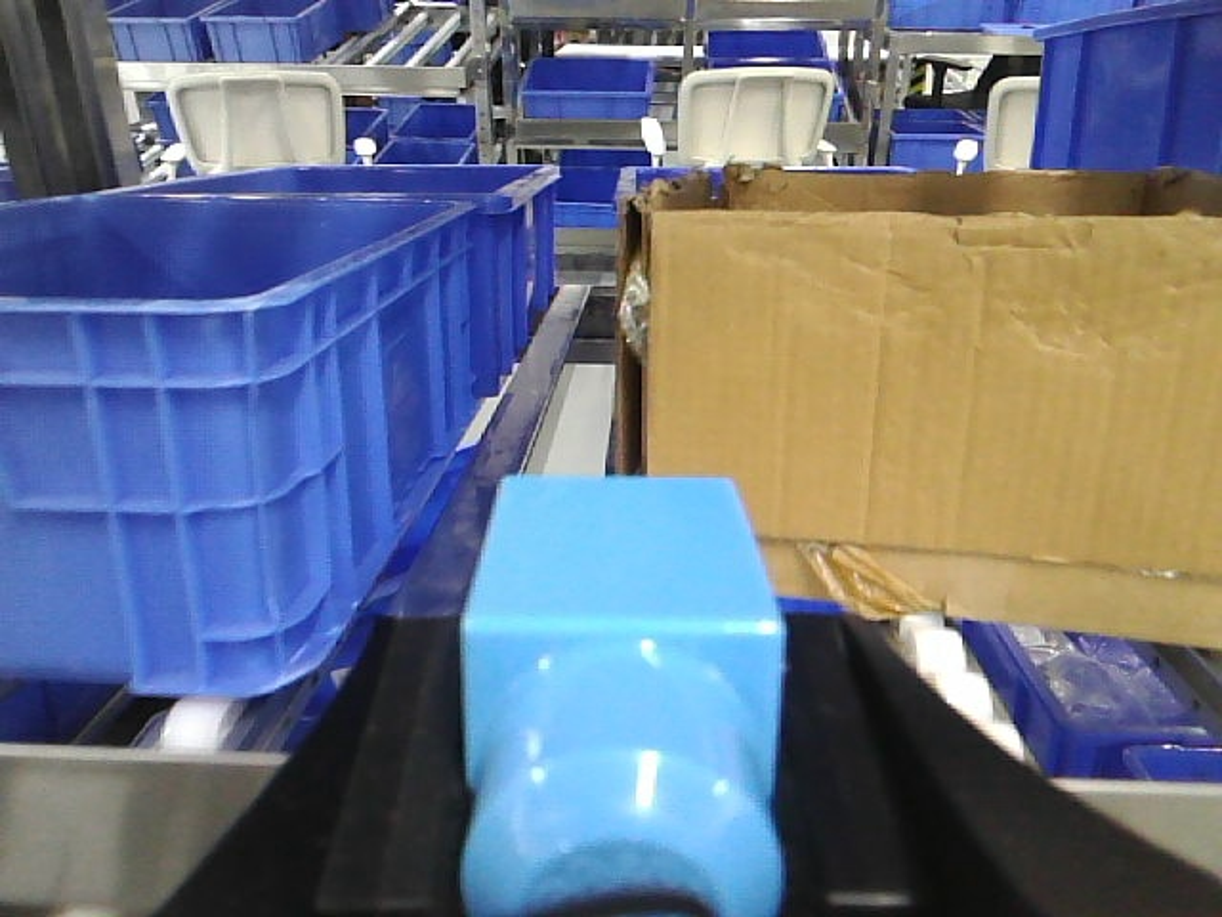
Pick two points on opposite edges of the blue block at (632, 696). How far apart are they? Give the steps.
Physical size ~ 3.1 cm
Endpoints: (464, 695), (779, 697)
Size in pixels = sqrt((779 - 464)**2 + (697 - 695)**2) = 315 px
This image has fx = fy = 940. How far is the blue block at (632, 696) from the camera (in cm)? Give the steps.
Depth = focal length * physical size / size in pixels = 940 * 3.1 / 315 = 9.3 cm
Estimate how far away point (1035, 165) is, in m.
1.070
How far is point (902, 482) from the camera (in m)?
0.449
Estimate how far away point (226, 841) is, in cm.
7.7
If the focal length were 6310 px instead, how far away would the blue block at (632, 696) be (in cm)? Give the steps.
Depth = focal length * physical size / size in pixels = 6310 * 3.1 / 315 = 62.1 cm
